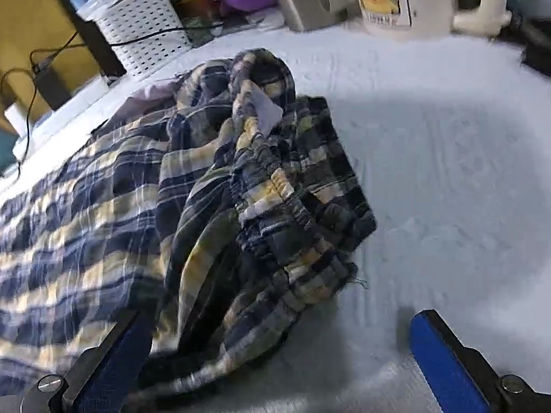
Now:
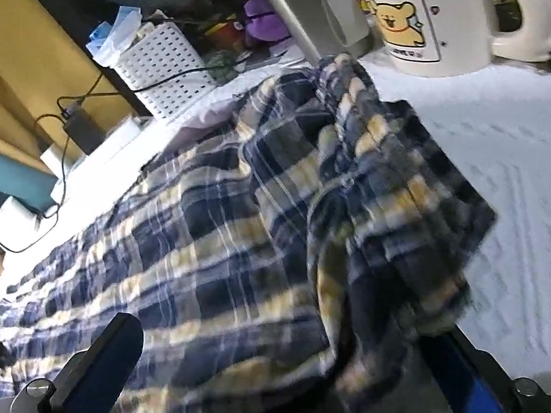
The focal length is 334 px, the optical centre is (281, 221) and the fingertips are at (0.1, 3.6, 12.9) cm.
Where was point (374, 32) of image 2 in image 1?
[349, 6]
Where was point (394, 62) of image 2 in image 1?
[368, 28]
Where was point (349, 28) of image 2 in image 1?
out of view
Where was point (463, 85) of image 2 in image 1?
[423, 52]
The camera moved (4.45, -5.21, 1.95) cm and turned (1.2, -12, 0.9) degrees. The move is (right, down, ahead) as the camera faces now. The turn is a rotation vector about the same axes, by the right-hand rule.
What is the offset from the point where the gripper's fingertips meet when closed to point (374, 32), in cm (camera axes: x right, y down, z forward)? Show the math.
In image 1: (349, 6)
Lens distortion: noticeable, but triangulation still works here
With the camera's turn undone = (349, 6) rotated by (-1.2, 12, -0.9) degrees = (421, 0)
Disparity in x = 421 - 374 = 47 px
Pixels from centre = 421 - 281 = 140 px
Depth = (focal length × move right - pixels from centre × move ahead) / disparity = (334 × 4.45 - 140 × 1.95) / 47 = (1486.3 - 273) / 47 = 1213.3 / 47 = 25.8 cm
Right of the camera ≈ 8.3 cm
Down from the camera ≈ -17.1 cm
From the fingertips = (right, down, depth) - fingertips = (8.3, -17.1, 25.8) - (0.1, 3.6, 12.9) = (8.2, -20.7, 12.9) cm
If I closed now, would that point be between the fingertips? no
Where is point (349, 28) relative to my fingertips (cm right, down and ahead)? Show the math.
In image 1: out of view, so can't triangulate
Depth ≈ 23.2 cm
Right of the camera ≈ 5.4 cm
Down from the camera ≈ -15.5 cm
From the fingertips = (right, down, depth) - fingertips = (5.4, -15.5, 23.2) - (0.1, 3.6, 12.9) = (5.3, -19.1, 10.3) cm
If I closed now, would that point be between the fingertips? no
